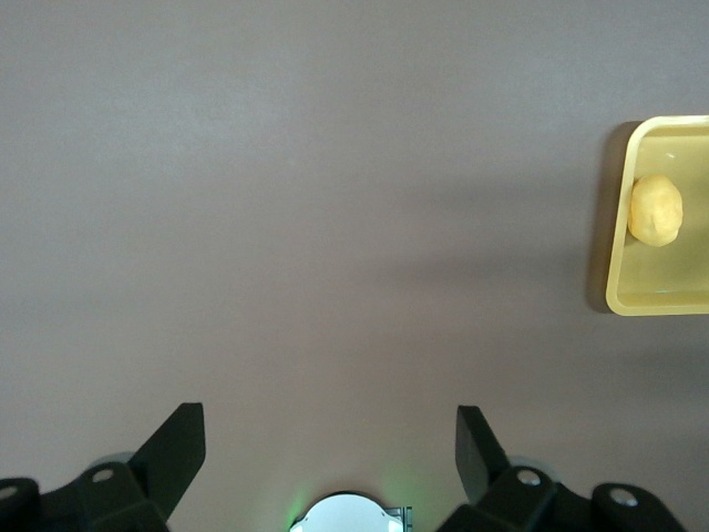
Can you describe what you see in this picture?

Two black gripper fingers and a white rounded part are at the bottom edge, above a plain grey surface with a yellow tray holding a pale yellow, potato-like object at the right.

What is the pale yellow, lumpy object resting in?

A yellow tray.

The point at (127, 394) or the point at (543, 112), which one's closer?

point at (543, 112)

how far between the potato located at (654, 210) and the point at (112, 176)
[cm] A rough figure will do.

69

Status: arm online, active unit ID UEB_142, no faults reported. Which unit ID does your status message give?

UEB_142

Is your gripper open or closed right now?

It is open.

